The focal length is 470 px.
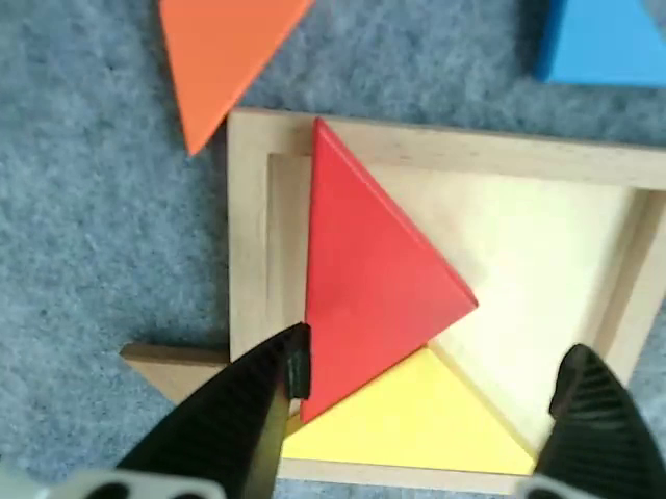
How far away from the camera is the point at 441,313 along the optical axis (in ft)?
0.431

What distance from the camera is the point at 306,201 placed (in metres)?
0.126

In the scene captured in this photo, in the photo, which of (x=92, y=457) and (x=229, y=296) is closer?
(x=229, y=296)

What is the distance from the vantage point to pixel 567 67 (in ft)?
0.352

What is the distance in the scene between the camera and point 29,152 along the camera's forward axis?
125mm

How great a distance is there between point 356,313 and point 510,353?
2.09 inches

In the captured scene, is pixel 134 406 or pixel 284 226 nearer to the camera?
pixel 284 226

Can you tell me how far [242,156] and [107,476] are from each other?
7.3 centimetres

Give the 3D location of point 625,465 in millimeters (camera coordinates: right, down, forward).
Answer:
(46, 36, 77)

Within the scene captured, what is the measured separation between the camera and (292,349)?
4.43 inches

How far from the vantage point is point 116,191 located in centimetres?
12.9

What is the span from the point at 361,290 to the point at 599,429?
63 millimetres

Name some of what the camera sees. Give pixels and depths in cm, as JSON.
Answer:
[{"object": "red triangle", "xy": [364, 270], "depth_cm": 12.4}, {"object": "yellow triangle", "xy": [416, 421], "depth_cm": 15.0}, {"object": "square wooden tray", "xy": [251, 261], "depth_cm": 12.8}]

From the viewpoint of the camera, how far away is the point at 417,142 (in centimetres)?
11.4

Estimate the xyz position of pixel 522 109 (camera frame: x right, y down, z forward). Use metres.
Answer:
(0.045, -0.036, 0.120)

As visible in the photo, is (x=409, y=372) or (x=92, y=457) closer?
(x=409, y=372)

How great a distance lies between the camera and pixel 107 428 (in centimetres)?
16.3

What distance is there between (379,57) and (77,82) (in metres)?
0.075
